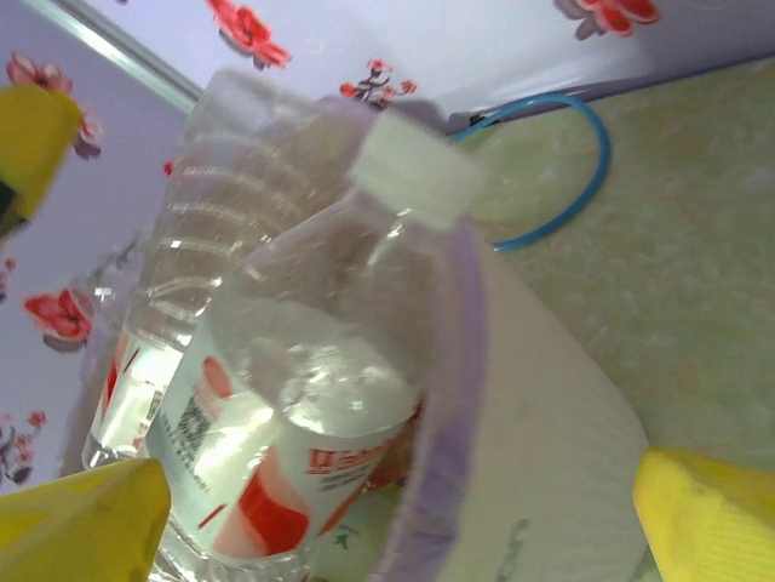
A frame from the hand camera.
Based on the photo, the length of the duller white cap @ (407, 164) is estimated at 3 cm.
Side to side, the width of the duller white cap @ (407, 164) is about 2 cm.
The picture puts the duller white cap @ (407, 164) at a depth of 12 cm.
